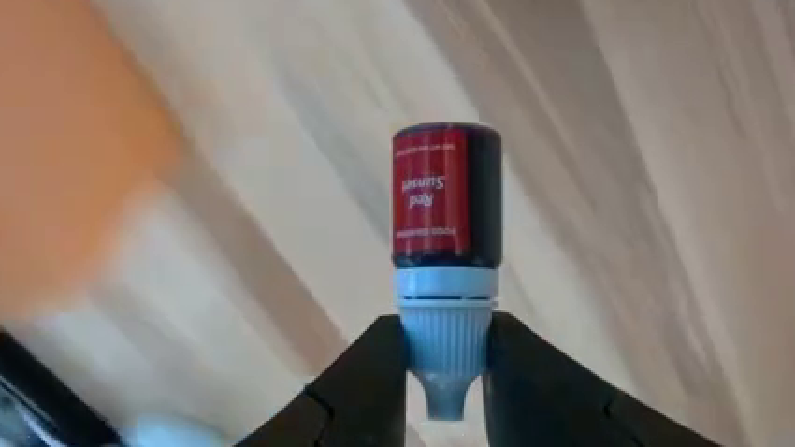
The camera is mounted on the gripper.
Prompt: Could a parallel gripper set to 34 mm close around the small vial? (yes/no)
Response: yes

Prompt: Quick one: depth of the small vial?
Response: 96 mm

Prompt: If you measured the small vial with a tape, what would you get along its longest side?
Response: 49 mm

